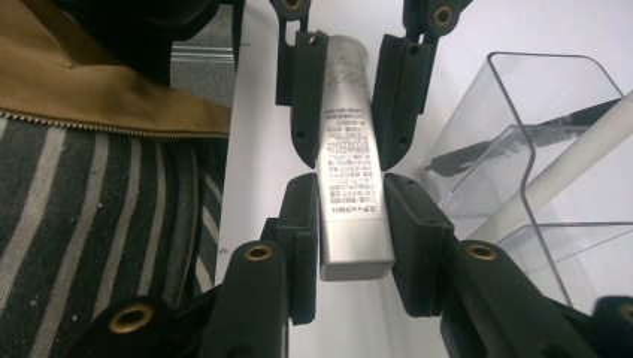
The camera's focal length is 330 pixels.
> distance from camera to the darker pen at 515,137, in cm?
About 13.9 cm
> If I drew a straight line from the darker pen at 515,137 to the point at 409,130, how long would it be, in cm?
About 6.5 cm
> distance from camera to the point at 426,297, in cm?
About 7.7 cm
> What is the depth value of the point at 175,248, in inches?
About 8.7 in
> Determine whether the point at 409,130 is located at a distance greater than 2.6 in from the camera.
Yes
